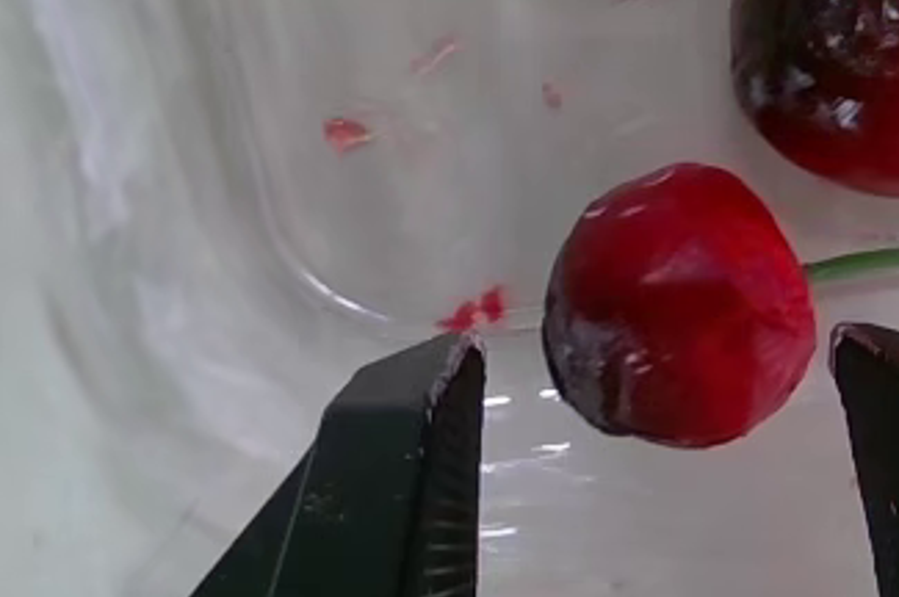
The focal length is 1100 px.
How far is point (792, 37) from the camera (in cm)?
10.2
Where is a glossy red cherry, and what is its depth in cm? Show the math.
Location: (679, 335)
Endpoints: (611, 194), (734, 439)
Size in the image = sqrt((734 - 611)^2 + (439 - 194)^2) = 274 px
Real size: about 2.7 cm
Distance = focal length * real size / size in the image = 1100 * 2.7 / 274 = 10.8 cm
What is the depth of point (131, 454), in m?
0.136
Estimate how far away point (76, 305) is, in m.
0.130
